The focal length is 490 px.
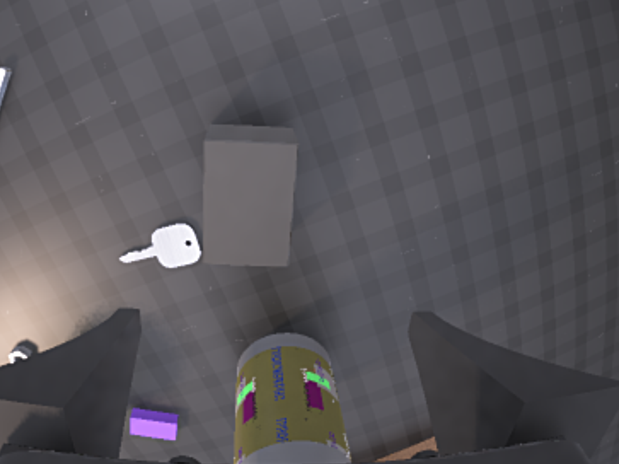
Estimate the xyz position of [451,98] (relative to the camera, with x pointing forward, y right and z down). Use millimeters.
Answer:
(271, 84, -77)

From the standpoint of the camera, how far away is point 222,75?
25.2cm

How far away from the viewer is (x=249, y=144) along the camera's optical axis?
0.752 ft

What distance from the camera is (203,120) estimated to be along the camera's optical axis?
0.260 m

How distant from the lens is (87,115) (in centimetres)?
25.0

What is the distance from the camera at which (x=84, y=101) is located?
247 mm

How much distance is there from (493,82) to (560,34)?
0.192 ft

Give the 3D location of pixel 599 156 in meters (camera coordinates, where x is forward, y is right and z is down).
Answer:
(0.298, 0.204, -0.050)

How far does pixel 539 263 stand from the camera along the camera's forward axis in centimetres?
32.6

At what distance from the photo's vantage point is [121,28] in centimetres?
23.3

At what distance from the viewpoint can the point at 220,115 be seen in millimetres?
260
